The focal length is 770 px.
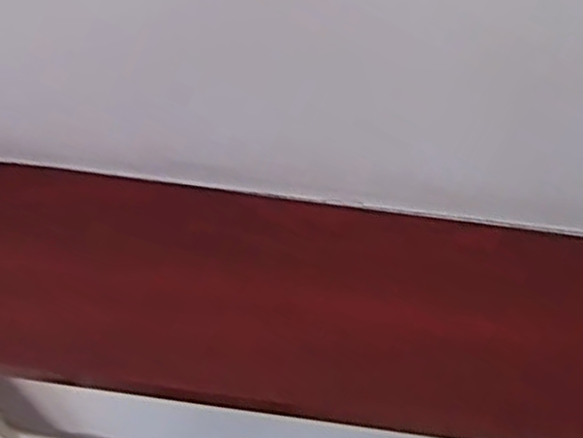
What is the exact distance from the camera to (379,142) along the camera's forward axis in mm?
857

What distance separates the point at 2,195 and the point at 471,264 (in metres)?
0.253

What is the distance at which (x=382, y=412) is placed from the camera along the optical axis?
0.371 m

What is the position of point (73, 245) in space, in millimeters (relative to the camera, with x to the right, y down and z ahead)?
(-115, 14, 402)

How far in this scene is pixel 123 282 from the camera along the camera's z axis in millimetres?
390

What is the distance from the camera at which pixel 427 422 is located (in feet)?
1.203

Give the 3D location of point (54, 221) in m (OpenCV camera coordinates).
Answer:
(-0.127, 0.002, 0.410)

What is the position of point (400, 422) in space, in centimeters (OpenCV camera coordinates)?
(5.3, 9.9, 36.8)

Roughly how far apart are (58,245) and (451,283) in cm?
20.5

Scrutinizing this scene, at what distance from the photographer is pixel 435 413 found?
0.368 metres

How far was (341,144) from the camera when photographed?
2.787 ft

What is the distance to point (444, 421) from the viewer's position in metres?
0.367

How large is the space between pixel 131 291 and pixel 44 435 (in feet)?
1.920

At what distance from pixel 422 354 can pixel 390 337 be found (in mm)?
18

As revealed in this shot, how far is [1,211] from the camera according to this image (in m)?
0.412

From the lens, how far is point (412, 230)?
0.408 m

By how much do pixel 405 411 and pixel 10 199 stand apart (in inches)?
9.36
